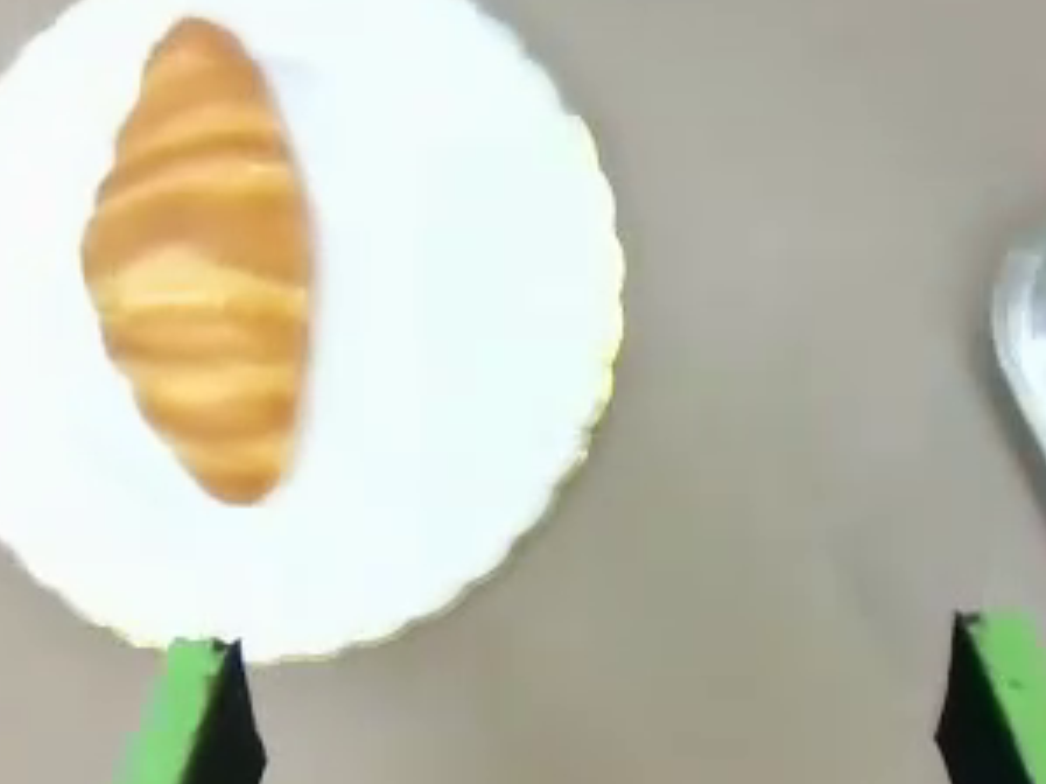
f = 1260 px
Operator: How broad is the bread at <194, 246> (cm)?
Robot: Looks like 6.8 cm.
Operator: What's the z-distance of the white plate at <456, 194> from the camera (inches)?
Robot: 14.9 in, roughly.
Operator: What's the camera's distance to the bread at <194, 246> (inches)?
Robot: Somewhere near 13.6 in.
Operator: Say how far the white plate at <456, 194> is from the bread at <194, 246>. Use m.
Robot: I'd say 0.082 m.
